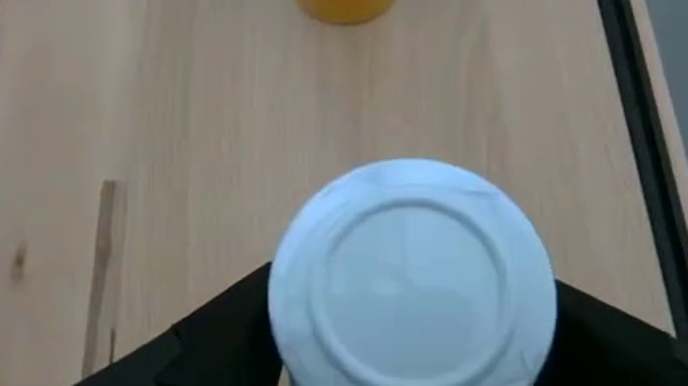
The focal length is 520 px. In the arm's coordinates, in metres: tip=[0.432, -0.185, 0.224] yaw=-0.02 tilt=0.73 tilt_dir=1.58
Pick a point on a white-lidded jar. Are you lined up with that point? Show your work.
White-lidded jar: at (413, 298)
Where the gripper would land if lowered vertically: (405, 289)
Error right in the picture ≈ -0.002 m
Error up in the picture ≈ -0.007 m
Picture right, in the arm's axes = (cos(yaw), sin(yaw)) = (cos(-0.02), sin(-0.02)) = (1.000, -0.020)
Picture up, in the arm's axes = (-sin(yaw), cos(yaw)) = (0.020, 1.000)
Move = error right × picture right + error up × picture up = -0.002 × (1.000, -0.020) + (-0.007) × (0.020, 1.000) = (-0.002, -0.007) m
Goal = tip + move = (0.432, -0.185) + (-0.002, -0.007) = (0.430, -0.192) m
Distance to move = √((-0.002)² + (-0.007)²) = 0.007 m
Lined up (within 0.02 m)? 0.007 < 0.02, so yes
